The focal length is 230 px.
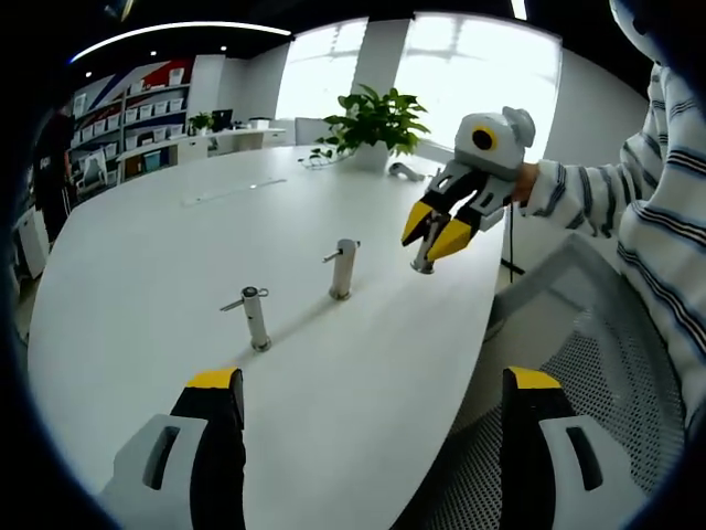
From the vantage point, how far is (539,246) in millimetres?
1882

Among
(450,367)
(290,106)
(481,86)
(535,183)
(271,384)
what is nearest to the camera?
(271,384)

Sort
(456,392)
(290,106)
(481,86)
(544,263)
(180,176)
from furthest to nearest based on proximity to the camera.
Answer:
1. (290,106)
2. (481,86)
3. (180,176)
4. (544,263)
5. (456,392)

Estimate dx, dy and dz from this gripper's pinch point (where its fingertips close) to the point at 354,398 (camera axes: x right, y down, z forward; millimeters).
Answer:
(-15, 43, 51)

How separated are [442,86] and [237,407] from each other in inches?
111.03

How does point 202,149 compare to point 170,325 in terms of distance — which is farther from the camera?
point 202,149

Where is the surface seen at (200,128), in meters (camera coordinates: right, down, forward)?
(-2.201, -1.857, 2.034)

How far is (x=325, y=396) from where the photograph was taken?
0.163m

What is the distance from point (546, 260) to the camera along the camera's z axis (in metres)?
0.257

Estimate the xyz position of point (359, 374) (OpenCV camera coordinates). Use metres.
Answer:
(-0.008, 0.088, 0.186)

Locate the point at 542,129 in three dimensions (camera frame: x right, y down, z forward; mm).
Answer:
(1681, -1365, 1482)

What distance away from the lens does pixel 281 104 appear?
3162 millimetres

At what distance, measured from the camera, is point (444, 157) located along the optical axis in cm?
216.7

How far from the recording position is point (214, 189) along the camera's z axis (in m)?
0.470

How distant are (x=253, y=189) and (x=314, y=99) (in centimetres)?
338.2

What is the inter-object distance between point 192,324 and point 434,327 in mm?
256

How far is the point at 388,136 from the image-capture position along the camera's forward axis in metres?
0.761

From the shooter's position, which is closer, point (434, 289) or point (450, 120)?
point (434, 289)

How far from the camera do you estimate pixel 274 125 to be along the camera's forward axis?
3378 mm

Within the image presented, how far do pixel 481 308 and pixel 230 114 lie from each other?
399.6 cm

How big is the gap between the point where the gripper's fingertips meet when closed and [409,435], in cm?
8.0

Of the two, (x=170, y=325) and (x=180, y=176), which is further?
(x=180, y=176)

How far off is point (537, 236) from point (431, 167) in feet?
4.590

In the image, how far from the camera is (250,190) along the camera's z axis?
0.487 metres

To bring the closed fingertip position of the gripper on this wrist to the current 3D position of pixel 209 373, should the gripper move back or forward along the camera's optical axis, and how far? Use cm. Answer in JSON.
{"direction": "back", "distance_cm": 3.5}

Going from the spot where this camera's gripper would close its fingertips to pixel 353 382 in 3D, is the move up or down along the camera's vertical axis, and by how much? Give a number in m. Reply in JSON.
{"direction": "down", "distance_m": 0.034}

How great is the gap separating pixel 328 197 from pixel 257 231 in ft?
0.742
